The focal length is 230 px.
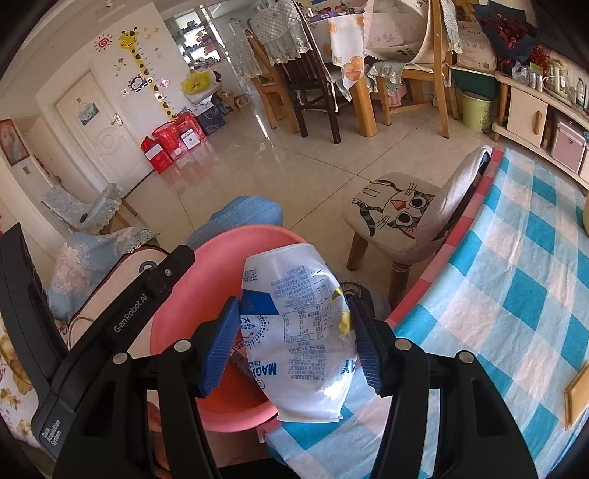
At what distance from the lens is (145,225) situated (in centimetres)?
158.7

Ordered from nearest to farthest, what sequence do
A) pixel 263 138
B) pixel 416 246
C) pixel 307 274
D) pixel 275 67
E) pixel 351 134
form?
pixel 307 274
pixel 416 246
pixel 275 67
pixel 351 134
pixel 263 138

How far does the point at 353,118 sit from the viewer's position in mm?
1461

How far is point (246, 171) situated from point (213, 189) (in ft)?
0.879

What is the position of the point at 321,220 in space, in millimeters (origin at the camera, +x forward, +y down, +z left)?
(944, -97, -107)

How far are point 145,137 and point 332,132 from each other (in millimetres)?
2535

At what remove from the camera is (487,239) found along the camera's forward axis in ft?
0.641

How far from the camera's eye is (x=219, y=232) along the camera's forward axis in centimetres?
36.2

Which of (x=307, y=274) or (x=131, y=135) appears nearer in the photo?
(x=307, y=274)

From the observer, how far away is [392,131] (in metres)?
1.203

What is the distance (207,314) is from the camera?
0.289 metres

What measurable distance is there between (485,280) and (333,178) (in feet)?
3.244

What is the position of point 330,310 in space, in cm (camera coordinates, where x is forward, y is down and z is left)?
(10.3, 3.1, -1.6)

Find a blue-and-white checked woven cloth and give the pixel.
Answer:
(515, 295)

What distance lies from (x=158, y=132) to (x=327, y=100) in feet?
7.017

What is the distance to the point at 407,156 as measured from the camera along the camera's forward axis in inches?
40.18

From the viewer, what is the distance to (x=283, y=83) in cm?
120.1

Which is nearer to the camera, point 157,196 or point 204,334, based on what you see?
point 204,334
